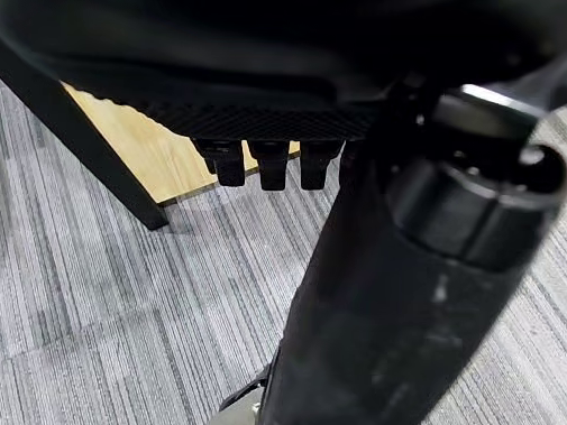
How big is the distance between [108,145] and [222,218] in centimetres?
27.4

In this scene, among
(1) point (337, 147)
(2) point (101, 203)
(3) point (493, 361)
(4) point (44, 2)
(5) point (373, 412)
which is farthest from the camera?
(2) point (101, 203)

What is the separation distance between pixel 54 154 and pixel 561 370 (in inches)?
41.04

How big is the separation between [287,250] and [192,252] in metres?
0.180

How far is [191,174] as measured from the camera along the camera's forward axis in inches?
22.44

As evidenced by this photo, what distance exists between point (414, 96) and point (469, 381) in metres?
0.647

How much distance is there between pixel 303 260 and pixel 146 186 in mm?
301

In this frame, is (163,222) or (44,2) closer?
(44,2)

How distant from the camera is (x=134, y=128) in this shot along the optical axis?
435mm

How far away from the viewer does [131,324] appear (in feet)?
1.974

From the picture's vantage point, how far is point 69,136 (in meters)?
0.404

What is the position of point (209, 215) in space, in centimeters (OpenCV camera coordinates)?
(-14.5, 0.7, 68.1)

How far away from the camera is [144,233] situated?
667 millimetres

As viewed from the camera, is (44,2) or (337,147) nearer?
(44,2)

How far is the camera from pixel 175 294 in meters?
0.621

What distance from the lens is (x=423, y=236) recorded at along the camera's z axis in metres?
0.051

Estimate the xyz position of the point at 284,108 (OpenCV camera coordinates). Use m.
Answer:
(0.000, -0.021, 0.070)

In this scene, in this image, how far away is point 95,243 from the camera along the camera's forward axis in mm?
660

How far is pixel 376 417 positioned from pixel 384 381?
0.013m

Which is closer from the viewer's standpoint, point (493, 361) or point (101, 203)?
point (493, 361)

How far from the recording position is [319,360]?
0.071 metres

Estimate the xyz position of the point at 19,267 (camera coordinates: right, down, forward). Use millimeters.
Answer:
(-479, 101, 644)

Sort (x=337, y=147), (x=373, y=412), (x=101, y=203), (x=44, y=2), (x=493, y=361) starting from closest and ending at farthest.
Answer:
1. (x=44, y=2)
2. (x=373, y=412)
3. (x=337, y=147)
4. (x=493, y=361)
5. (x=101, y=203)
